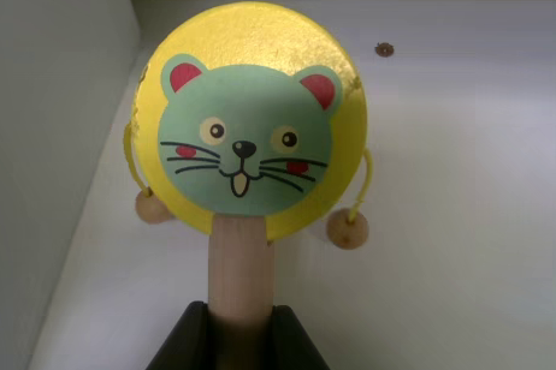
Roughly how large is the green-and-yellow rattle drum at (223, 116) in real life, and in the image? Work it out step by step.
Real span ≈ 4.7 cm
Opposite edges: (134, 107), (366, 131)
Apparent span = √((366 − 134)² + (131 − 107)²) = 233 px
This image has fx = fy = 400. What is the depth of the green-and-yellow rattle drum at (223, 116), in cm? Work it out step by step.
Depth = focal length × real span / apparent span = 400 × 4.7 / 233 = 8.1 cm
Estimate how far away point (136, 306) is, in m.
0.13
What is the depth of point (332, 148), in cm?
7.8
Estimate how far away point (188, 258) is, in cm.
13.3
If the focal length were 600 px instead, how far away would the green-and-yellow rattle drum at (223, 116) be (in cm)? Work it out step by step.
Depth = focal length × real span / apparent span = 600 × 4.7 / 233 = 12.1 cm
